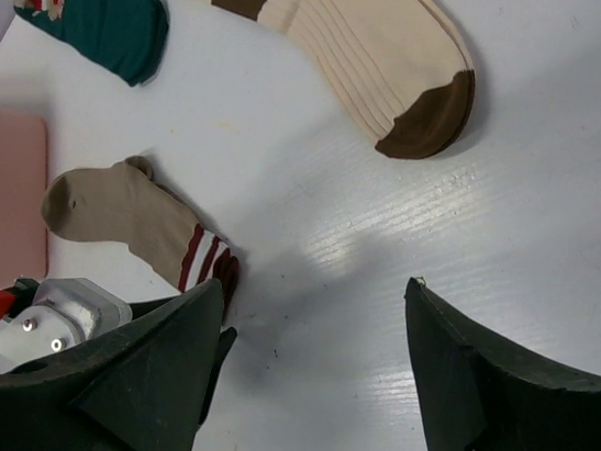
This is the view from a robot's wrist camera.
Q1. As seen in the photo, which lies farther from the camera: the spot at <541, 151> or the spot at <334, 285>?
A) the spot at <334, 285> B) the spot at <541, 151>
A1. A) the spot at <334, 285>

Q2. As seen in the photo, which lies farther from the camera: the spot at <390, 191> or the spot at <48, 351>?
A) the spot at <48, 351> B) the spot at <390, 191>
A2. B) the spot at <390, 191>

Q3. As seen in the photo, which lies farther from the camera: the spot at <388, 285> or the spot at <503, 238>?
A) the spot at <388, 285> B) the spot at <503, 238>
A3. A) the spot at <388, 285>

Q4. Find the distance between the spot at <529, 184> and the camera.
A) 22 cm B) 42 cm C) 79 cm
A4. A) 22 cm

Q5. Find the distance between the spot at <388, 285> and the spot at <334, 285>.
A) 4 cm B) 8 cm C) 24 cm D) 14 cm
A5. A) 4 cm

Q6. Checking: how far is the spot at <390, 191> from the spot at <48, 351>?
A) 6 cm B) 20 cm C) 9 cm D) 14 cm
A6. B) 20 cm

Q7. From the spot at <503, 238>, how far is the spot at <529, 184>?
A) 3 cm B) 6 cm
A7. A) 3 cm

